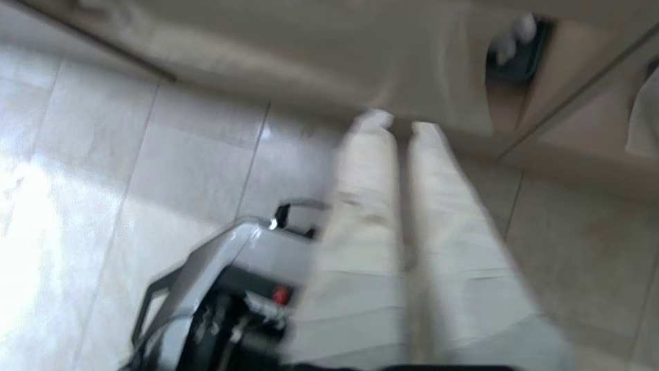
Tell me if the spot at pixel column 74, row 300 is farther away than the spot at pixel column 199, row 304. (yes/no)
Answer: Yes.
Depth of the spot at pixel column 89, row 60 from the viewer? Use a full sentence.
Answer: From where the picture was taken, the spot at pixel column 89, row 60 is about 1.21 meters away.
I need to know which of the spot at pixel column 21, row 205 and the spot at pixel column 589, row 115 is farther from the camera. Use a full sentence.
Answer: As for the spot at pixel column 21, row 205 and the spot at pixel column 589, row 115, the farther away is the spot at pixel column 21, row 205.
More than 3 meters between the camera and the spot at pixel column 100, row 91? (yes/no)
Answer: No.
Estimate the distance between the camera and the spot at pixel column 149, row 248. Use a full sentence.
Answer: The z-distance from the camera to the spot at pixel column 149, row 248 is 1.28 meters.
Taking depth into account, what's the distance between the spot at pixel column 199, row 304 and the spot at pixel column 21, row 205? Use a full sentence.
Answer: The spot at pixel column 199, row 304 and the spot at pixel column 21, row 205 are 0.81 meters apart.
